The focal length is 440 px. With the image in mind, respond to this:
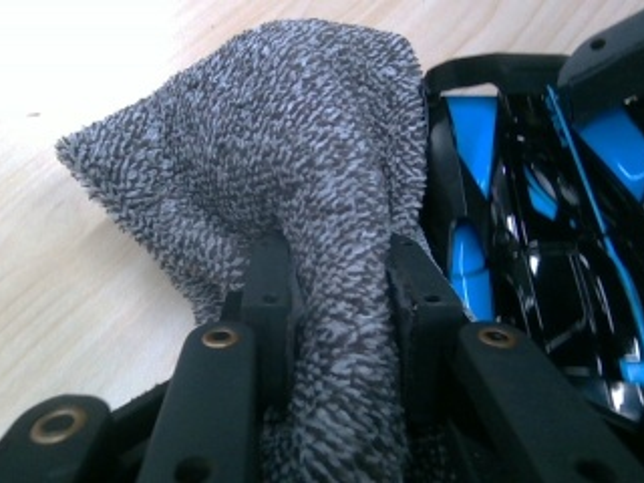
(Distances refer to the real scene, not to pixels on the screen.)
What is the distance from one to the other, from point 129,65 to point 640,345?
0.179 metres

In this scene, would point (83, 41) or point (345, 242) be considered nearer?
point (345, 242)

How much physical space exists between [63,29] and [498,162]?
173 millimetres

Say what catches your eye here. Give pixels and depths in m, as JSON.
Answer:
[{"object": "bunched grey knitted cloth", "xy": [268, 151], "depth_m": 0.086}]

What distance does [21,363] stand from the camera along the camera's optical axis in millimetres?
111

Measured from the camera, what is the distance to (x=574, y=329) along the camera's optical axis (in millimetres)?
96

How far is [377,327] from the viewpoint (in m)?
0.074

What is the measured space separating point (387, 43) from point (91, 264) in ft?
0.333

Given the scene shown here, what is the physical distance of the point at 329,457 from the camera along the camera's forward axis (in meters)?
0.066

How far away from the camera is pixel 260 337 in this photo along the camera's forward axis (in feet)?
0.229

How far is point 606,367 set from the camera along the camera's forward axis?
9.2 centimetres

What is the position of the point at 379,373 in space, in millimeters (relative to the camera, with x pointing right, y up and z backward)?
(9, -21, -71)

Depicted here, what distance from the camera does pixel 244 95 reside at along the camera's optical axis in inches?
3.56

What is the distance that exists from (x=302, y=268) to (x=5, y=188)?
0.115 meters

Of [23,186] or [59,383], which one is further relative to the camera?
[23,186]

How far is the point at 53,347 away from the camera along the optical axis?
11.3 cm

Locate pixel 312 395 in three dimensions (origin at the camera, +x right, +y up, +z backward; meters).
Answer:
(-0.002, -0.025, -0.071)

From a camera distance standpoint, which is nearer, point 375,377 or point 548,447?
point 548,447
